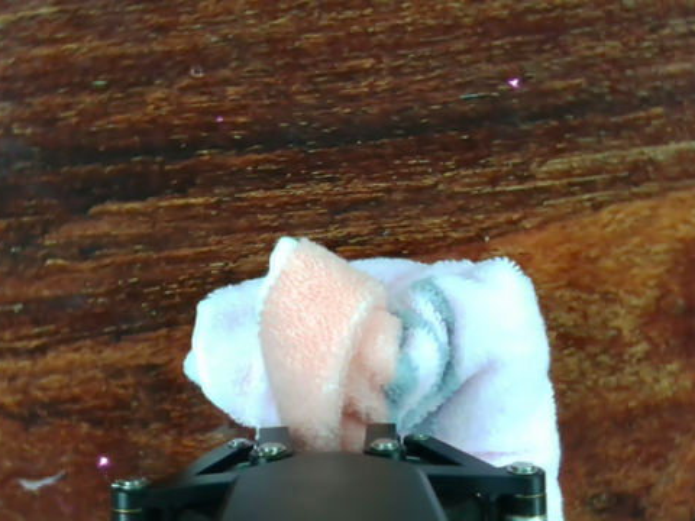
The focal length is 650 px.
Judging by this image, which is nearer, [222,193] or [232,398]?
[232,398]

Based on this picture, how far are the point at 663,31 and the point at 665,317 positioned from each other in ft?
0.42

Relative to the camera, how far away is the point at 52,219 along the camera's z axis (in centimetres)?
27.7

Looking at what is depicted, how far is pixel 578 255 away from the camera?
0.29m

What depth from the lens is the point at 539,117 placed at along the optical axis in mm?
293

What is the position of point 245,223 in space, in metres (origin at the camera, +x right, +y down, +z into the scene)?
(-0.044, -0.016, 0.283)

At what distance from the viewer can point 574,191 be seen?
0.968 feet

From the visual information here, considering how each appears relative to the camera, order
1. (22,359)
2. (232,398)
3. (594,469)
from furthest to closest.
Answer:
1. (594,469)
2. (22,359)
3. (232,398)

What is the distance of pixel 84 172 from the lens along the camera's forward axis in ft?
0.91

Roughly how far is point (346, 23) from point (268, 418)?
18.6 centimetres

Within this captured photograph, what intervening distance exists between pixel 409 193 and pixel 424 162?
15 millimetres

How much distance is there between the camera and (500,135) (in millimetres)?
292

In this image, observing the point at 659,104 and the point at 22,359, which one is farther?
the point at 659,104

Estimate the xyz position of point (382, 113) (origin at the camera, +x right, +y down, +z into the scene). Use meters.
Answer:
(0.015, -0.064, 0.287)

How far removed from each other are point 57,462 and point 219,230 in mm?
122

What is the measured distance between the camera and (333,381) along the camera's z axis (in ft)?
0.54

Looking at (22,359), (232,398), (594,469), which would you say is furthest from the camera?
(594,469)

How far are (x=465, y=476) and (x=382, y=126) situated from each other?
0.19 meters

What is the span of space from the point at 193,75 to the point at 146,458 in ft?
0.55

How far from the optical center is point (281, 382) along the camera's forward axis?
0.17 meters

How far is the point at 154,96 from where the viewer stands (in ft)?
0.92

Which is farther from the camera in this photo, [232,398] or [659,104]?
[659,104]

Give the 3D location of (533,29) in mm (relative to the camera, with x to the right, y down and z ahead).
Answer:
(82, -102, 292)
